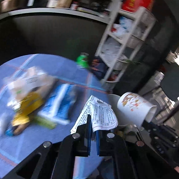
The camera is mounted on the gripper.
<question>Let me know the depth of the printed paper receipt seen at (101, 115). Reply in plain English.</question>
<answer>Relative to the camera, the printed paper receipt seen at (101, 115) sits at a depth of 11.0 cm.</answer>
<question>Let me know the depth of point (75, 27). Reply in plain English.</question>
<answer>Relative to the camera, point (75, 27) sits at a depth of 91.5 cm.</answer>
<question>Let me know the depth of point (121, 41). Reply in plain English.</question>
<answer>Relative to the camera, point (121, 41) sits at a depth of 73.6 cm.</answer>
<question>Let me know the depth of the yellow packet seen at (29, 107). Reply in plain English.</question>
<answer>Relative to the camera, the yellow packet seen at (29, 107) sits at a depth of 21.9 cm.</answer>
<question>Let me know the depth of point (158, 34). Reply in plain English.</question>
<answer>Relative to the camera, point (158, 34) sits at a depth of 57.8 cm.</answer>
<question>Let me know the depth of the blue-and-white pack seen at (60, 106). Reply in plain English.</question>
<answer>Relative to the camera, the blue-and-white pack seen at (60, 106) sits at a depth of 25.2 cm.</answer>
